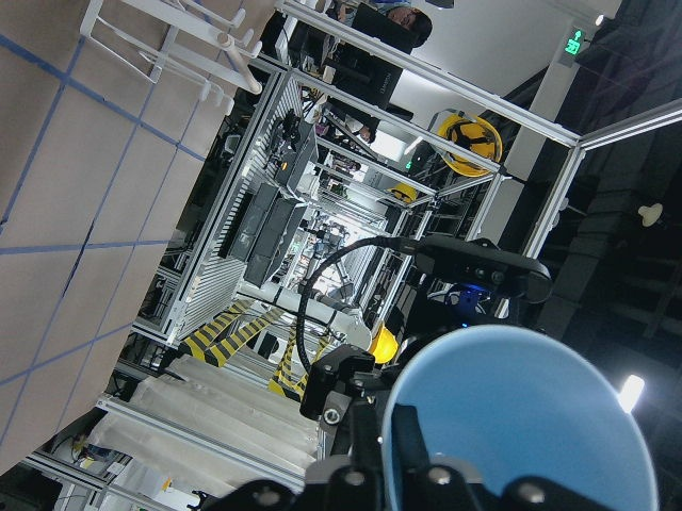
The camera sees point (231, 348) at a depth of seven feet.
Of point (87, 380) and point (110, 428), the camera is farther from point (110, 428).
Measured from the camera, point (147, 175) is three feet away.
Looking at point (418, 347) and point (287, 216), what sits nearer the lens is point (418, 347).
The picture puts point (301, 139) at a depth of eight feet.
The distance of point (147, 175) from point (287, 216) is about four feet.
